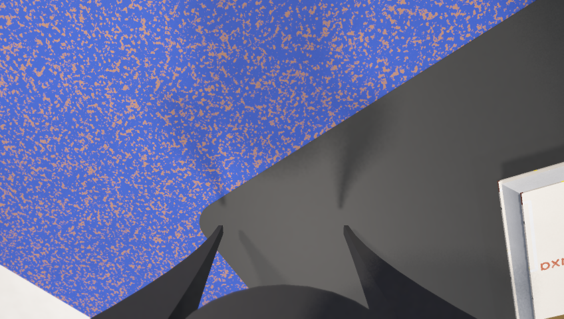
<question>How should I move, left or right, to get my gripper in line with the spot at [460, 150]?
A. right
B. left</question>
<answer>A. right</answer>
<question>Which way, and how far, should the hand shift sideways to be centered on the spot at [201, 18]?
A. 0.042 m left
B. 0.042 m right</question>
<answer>A. 0.042 m left</answer>
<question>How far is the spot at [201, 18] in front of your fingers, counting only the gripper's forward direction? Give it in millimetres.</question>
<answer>12 mm</answer>
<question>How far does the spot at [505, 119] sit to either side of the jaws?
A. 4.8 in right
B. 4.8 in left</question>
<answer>A. 4.8 in right</answer>
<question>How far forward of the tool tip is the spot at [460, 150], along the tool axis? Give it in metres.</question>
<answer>0.011 m</answer>
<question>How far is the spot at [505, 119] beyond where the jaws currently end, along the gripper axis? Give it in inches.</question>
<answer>0.4 in</answer>
